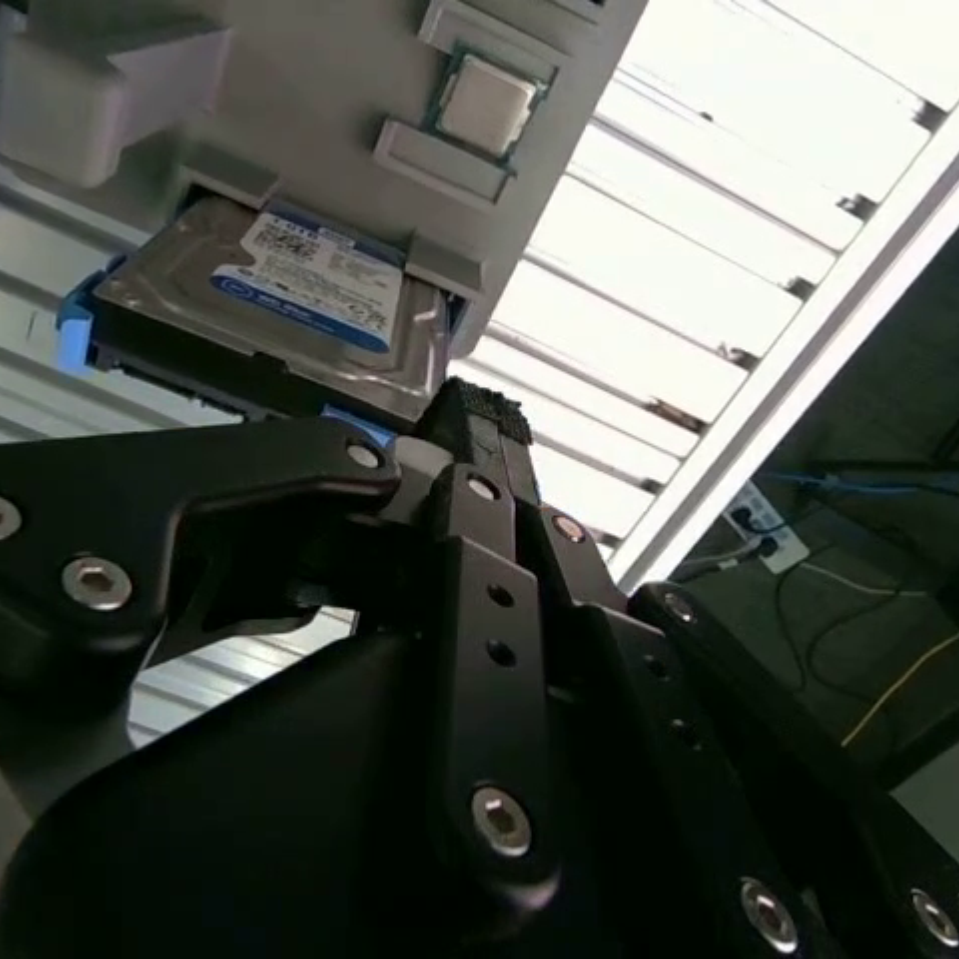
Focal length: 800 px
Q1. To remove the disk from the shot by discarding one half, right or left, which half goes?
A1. left

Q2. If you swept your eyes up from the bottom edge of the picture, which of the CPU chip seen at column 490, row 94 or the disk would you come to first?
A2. the disk

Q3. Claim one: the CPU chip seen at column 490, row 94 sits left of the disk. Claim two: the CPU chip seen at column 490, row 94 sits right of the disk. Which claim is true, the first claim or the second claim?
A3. the second claim

